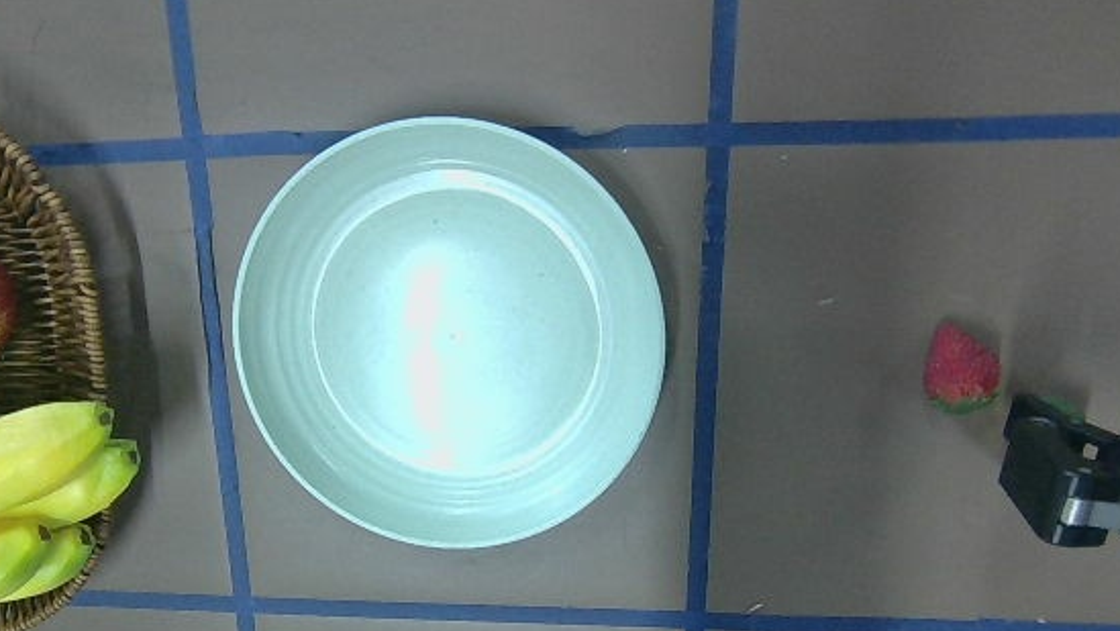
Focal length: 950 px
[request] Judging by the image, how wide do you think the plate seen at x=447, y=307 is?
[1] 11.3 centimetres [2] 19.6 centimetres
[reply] 2
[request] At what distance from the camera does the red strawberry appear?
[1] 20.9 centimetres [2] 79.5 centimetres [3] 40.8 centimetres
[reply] 3
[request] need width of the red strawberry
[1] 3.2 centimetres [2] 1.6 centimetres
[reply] 1
